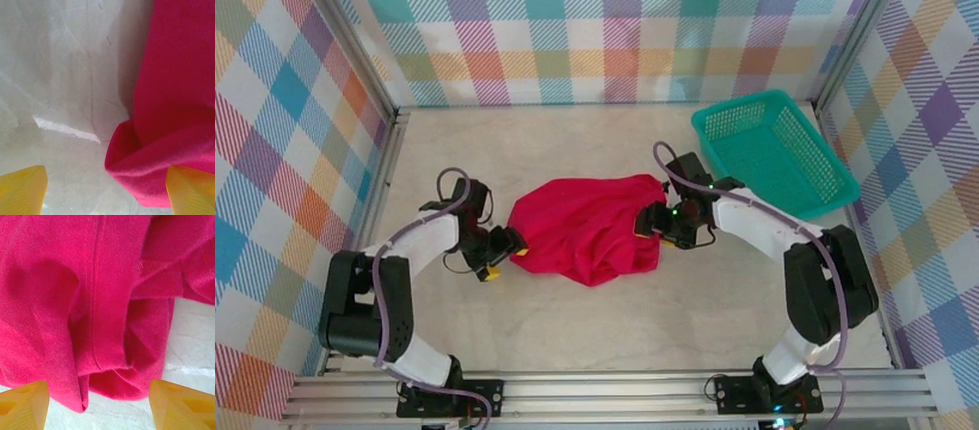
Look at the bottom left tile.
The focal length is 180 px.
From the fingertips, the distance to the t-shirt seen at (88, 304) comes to 0.05 m.
